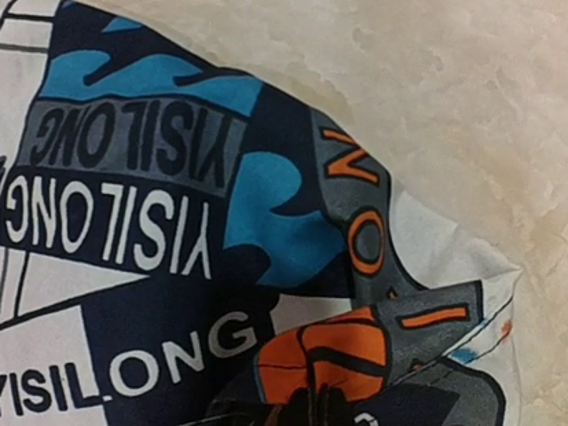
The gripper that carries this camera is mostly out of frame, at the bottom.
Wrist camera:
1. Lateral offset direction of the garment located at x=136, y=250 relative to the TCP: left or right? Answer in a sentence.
Measured against the claw, the garment located at x=136, y=250 lies left.
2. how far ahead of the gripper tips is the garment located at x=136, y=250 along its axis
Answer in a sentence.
Looking down the gripper's axis, the fingertips are behind the garment located at x=136, y=250 by 36 millimeters.
